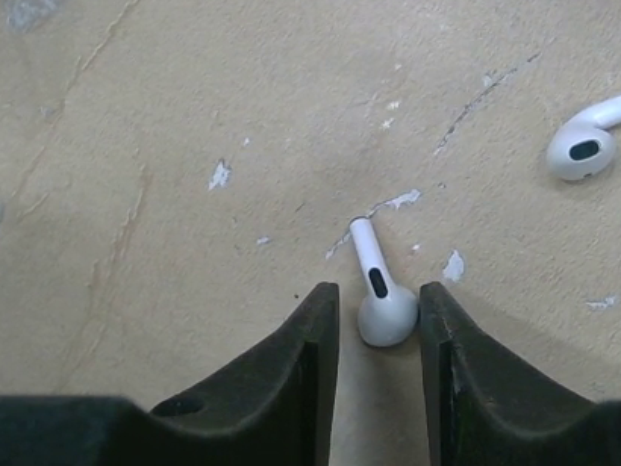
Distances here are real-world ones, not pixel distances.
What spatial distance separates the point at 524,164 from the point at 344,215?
4.9 cm

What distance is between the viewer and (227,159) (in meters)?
0.17

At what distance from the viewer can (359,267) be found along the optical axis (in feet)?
0.52

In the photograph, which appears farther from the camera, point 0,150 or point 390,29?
point 0,150

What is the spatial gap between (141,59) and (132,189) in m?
0.04

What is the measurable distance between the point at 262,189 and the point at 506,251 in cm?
6.9

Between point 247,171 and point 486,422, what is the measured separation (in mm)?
119

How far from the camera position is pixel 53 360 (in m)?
0.19

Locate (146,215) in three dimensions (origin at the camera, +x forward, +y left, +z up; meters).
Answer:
(0.182, 0.048, 0.005)

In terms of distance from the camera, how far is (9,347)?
19.7 cm

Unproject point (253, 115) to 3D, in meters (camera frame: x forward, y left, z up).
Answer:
(0.171, 0.016, 0.033)

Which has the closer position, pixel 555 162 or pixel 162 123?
pixel 555 162

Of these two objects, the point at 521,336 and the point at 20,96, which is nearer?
the point at 521,336

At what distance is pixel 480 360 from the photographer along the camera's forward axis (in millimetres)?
91

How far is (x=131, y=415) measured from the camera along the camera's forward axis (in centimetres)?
3.7

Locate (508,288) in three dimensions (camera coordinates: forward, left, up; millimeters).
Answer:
(144, -49, -14)

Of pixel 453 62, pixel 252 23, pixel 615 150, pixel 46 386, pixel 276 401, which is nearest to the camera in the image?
pixel 276 401

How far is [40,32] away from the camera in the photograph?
19.8 cm

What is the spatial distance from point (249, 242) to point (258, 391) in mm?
89

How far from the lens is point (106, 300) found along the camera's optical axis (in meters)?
0.18

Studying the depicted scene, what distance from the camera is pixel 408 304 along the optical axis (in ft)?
0.48

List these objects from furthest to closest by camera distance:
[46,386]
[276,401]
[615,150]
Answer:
1. [46,386]
2. [615,150]
3. [276,401]
